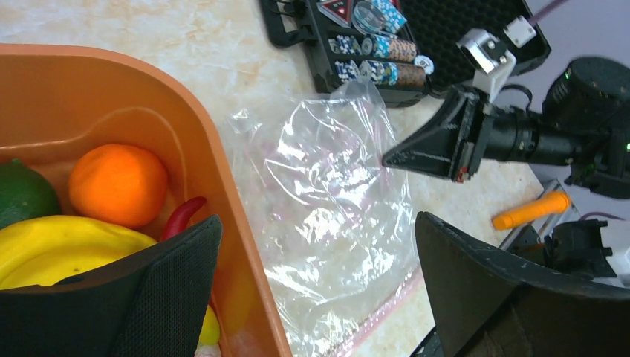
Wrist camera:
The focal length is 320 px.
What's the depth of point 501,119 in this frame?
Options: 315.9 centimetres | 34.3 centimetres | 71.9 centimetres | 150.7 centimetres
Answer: 34.3 centimetres
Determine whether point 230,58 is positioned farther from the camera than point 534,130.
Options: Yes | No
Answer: Yes
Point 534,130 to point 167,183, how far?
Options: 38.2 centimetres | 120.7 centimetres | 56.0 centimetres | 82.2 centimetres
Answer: 38.2 centimetres
